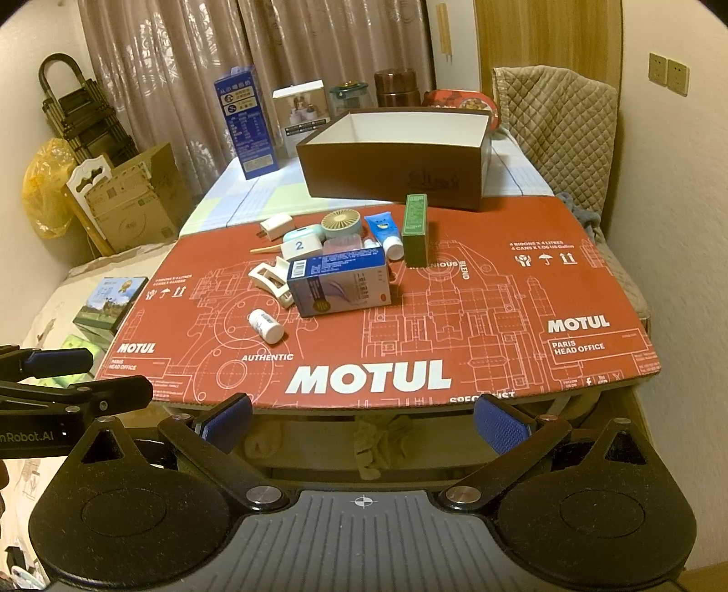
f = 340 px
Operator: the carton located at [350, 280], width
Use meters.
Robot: 0.072m
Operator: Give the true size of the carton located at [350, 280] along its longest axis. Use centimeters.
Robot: 11.7cm
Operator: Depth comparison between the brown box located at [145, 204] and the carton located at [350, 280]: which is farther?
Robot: The brown box
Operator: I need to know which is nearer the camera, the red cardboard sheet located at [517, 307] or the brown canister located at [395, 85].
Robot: The red cardboard sheet
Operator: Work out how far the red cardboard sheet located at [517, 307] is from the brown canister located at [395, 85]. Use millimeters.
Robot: 638mm
